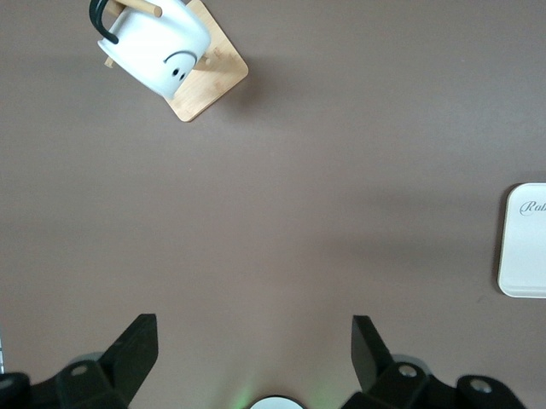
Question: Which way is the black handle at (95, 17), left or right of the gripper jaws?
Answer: left

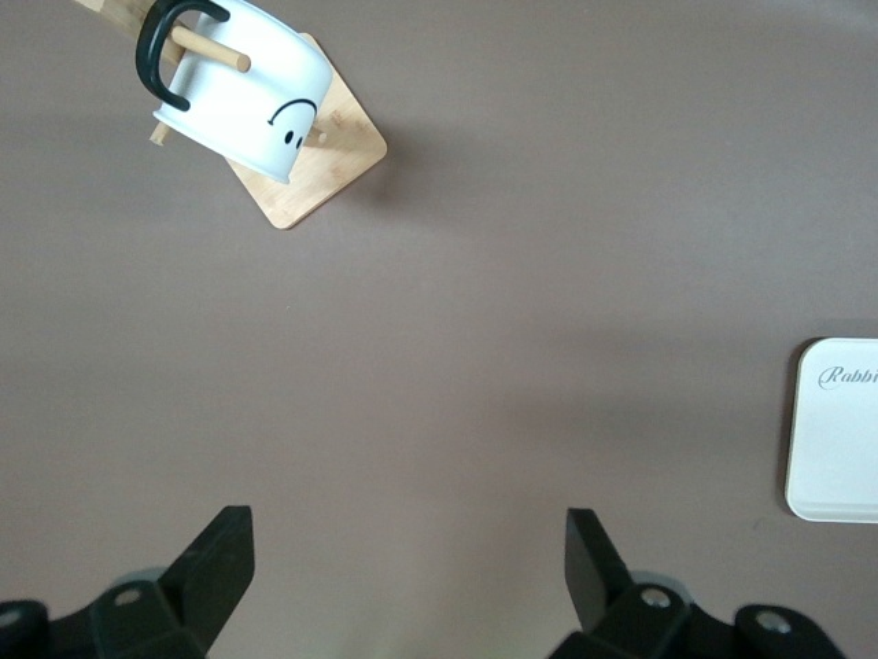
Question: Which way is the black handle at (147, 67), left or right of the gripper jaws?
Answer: left

